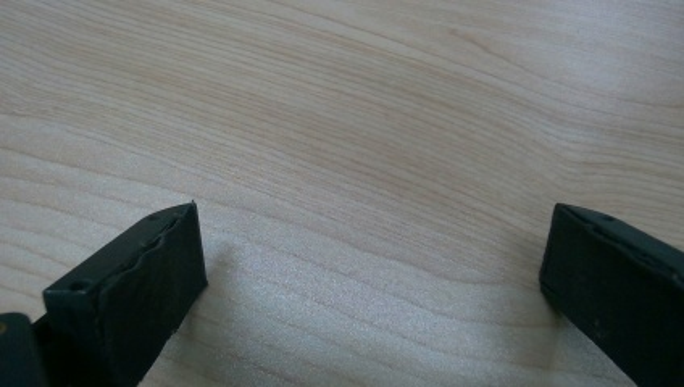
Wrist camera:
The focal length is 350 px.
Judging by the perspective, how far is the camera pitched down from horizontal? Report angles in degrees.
63
